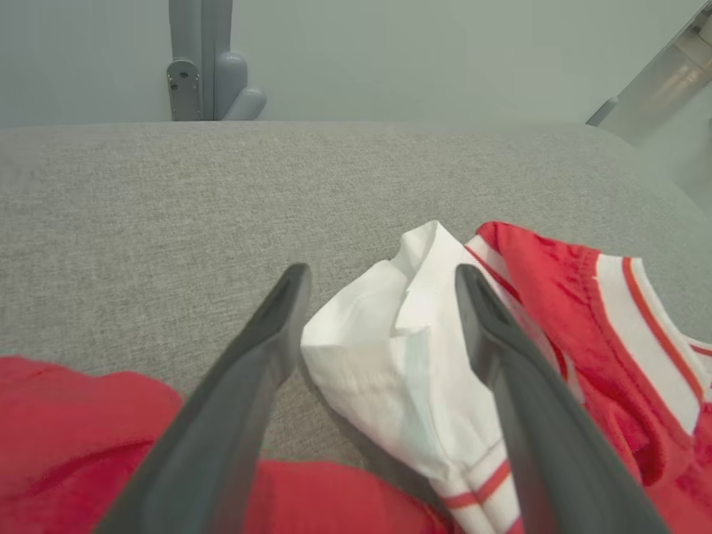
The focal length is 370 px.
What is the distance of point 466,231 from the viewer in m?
0.222

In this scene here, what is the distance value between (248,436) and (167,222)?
0.127 m

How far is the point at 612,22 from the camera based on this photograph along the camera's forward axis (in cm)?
60.1

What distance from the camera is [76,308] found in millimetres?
135

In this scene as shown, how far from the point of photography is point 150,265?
15.1cm

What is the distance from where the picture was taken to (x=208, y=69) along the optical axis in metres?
0.448

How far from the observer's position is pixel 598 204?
304mm

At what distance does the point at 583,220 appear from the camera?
27.8 centimetres

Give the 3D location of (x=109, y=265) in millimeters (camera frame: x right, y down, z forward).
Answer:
(-98, -1, 147)

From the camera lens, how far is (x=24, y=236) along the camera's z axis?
0.143 m

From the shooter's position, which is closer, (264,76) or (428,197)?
(428,197)

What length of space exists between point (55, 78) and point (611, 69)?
0.952 m

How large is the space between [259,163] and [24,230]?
0.108 metres

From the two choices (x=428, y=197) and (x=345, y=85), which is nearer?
(x=428, y=197)

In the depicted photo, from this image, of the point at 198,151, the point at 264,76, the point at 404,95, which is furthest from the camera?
the point at 404,95

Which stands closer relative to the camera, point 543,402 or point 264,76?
point 543,402

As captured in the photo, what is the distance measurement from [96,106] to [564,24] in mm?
717

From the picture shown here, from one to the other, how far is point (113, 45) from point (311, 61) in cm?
23.2

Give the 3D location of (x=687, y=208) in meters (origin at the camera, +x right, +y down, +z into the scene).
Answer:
(0.362, -0.063, 0.367)

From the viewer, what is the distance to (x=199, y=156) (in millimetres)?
194

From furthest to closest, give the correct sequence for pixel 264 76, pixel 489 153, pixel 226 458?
pixel 264 76, pixel 489 153, pixel 226 458

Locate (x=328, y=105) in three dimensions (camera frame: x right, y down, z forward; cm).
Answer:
(-4.2, -25.5, 56.4)

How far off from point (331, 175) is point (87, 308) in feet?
0.448
